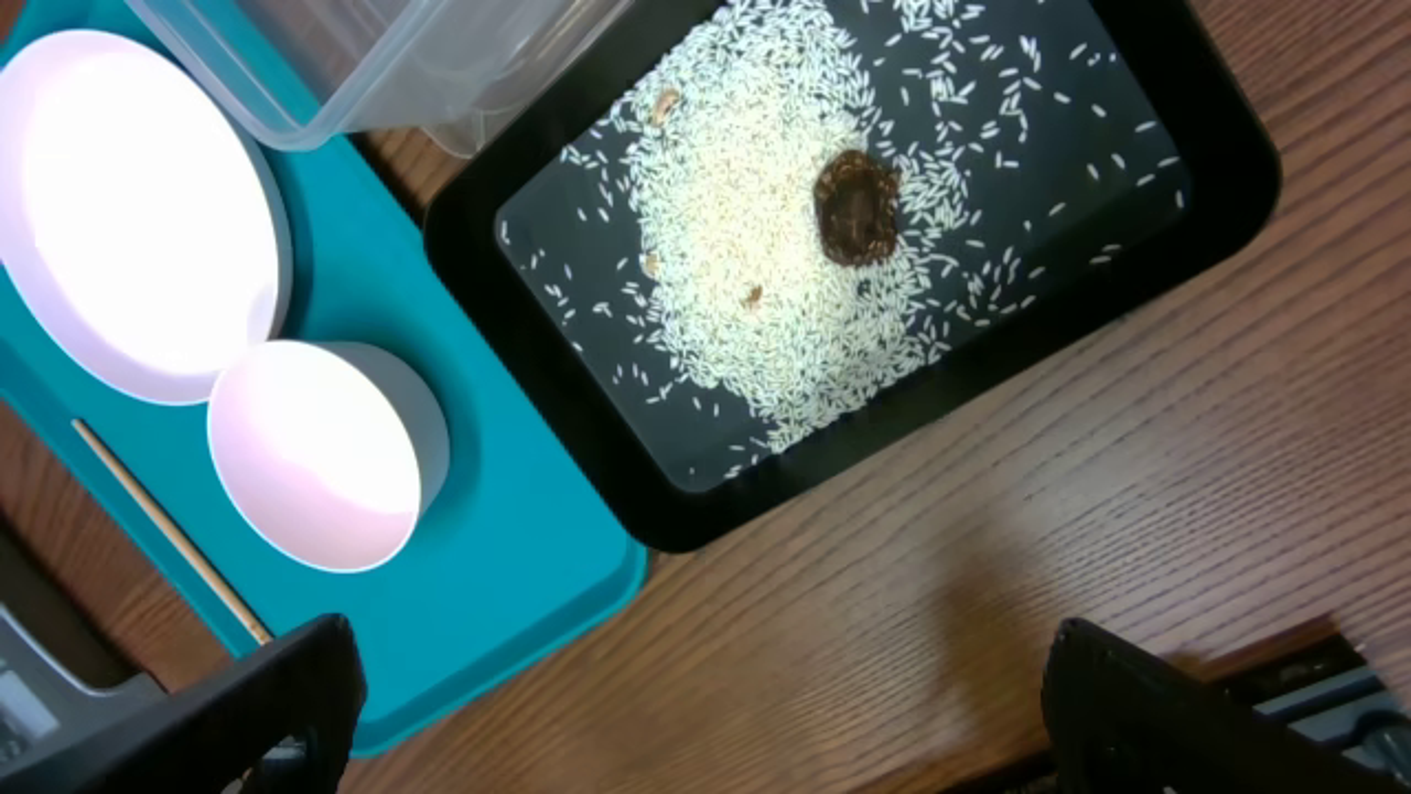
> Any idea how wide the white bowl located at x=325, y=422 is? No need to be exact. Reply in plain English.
Approximately 5 inches.
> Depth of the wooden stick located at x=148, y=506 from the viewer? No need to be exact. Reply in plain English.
About 18 inches from the camera.
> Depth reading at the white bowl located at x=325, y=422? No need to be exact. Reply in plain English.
Its depth is about 15 inches.
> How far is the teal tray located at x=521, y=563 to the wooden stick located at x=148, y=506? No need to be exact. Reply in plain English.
About 10 inches apart.
